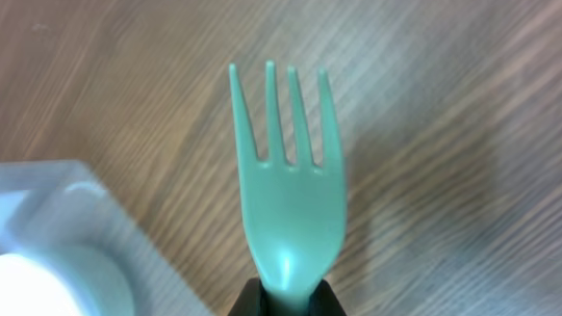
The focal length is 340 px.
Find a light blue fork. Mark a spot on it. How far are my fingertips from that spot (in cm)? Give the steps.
Where the fingertips would meet: at (285, 300), depth ≈ 9.5 cm
Light blue fork: at (292, 193), depth ≈ 8.3 cm
Ahead = object depth − fingertip depth = 8.3 − 9.5 = -1.2 cm
Right of the fingertips ≈ 0.2 cm
Down from the fingertips ≈ -3.1 cm
Straight-line distance = √(ahead² + right² + down²) = √((-1.2)² + 0.2² + (-3.1)²) = 3.3 cm
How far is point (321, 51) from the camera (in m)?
0.219
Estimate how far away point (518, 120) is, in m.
0.195
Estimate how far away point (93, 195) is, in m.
0.289
